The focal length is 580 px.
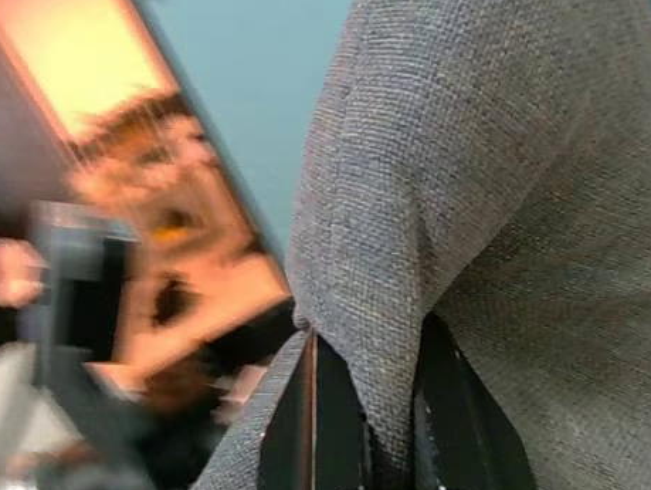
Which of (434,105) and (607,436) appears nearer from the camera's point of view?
(434,105)

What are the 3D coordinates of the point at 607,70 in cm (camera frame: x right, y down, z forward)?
(3.8, -2.3, 7.7)

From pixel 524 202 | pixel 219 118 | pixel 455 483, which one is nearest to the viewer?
pixel 455 483

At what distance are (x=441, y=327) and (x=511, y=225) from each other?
23 millimetres

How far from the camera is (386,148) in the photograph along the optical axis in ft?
0.247

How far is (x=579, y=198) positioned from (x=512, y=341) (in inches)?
1.14

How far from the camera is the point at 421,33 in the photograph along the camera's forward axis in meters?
0.073

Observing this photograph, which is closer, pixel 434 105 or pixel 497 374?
pixel 434 105

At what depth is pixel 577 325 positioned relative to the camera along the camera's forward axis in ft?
0.346

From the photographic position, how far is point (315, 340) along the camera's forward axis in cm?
8.0

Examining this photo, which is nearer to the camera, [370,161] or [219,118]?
[370,161]

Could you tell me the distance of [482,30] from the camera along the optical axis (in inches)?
2.81

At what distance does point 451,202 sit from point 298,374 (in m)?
0.031

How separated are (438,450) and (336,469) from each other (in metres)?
0.012

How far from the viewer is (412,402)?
0.074m

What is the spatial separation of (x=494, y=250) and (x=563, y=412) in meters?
0.033

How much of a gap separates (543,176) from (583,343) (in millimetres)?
35

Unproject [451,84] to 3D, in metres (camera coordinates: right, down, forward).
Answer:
(0.016, -0.020, 0.073)

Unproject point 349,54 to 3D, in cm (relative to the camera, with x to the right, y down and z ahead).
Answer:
(0.3, -2.6, 7.8)

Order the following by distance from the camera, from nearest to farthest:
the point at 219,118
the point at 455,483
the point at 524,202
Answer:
1. the point at 455,483
2. the point at 524,202
3. the point at 219,118

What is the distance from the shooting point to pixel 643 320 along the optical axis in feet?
0.349

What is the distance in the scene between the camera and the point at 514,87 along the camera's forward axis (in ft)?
0.244

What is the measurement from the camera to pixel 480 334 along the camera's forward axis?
0.348 feet
